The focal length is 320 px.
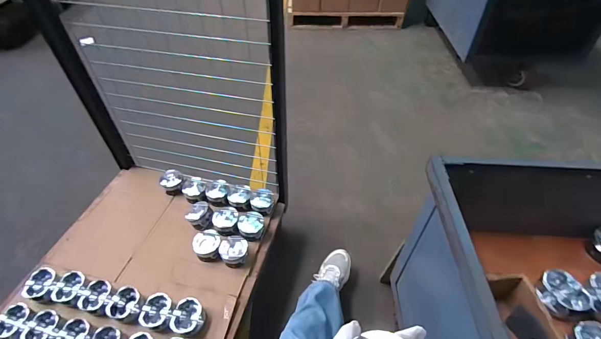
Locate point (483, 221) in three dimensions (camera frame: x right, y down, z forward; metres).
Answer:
(0.413, 0.117, 0.719)

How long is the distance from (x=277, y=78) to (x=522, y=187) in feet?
2.03

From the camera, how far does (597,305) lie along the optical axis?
62.8 cm

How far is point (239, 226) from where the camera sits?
1052 millimetres

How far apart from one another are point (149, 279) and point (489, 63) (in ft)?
6.86

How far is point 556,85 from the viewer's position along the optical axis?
179.5 centimetres

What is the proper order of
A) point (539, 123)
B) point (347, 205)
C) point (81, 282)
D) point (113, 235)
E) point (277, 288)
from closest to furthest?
1. point (81, 282)
2. point (113, 235)
3. point (277, 288)
4. point (347, 205)
5. point (539, 123)

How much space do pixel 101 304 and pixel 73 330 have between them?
0.267ft

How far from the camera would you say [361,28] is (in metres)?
2.61

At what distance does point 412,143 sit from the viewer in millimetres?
1837

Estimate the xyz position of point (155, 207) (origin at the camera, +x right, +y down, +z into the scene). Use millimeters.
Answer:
(-537, 141, 1177)

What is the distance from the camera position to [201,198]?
1.18 meters

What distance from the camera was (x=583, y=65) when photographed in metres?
1.72

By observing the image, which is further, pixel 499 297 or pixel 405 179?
pixel 405 179

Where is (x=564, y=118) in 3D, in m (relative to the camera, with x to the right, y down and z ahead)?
(1.418, -0.275, 1.710)

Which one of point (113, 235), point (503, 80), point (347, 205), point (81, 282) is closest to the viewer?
point (81, 282)

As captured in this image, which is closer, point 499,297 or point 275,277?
point 499,297

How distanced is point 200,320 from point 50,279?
48.8cm

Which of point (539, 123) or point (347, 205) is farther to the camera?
point (539, 123)

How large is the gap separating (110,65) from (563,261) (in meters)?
1.38

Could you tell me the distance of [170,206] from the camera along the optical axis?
118.7cm

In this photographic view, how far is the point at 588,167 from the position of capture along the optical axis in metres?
0.63

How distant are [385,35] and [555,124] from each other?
143.6cm
